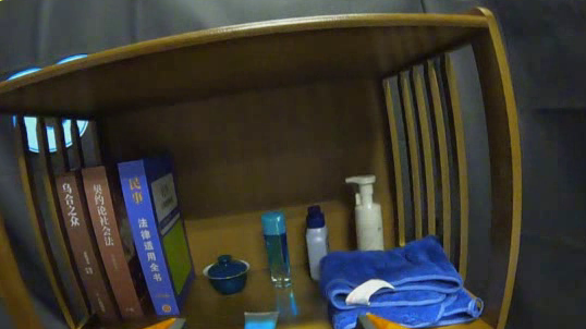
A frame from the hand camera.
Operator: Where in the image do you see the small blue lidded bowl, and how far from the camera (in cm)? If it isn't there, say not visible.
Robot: (227, 273), 55 cm
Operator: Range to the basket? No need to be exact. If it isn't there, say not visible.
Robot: not visible
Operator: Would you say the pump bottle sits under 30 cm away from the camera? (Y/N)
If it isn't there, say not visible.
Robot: N
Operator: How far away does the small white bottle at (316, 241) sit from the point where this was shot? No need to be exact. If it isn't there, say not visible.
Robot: 60 cm
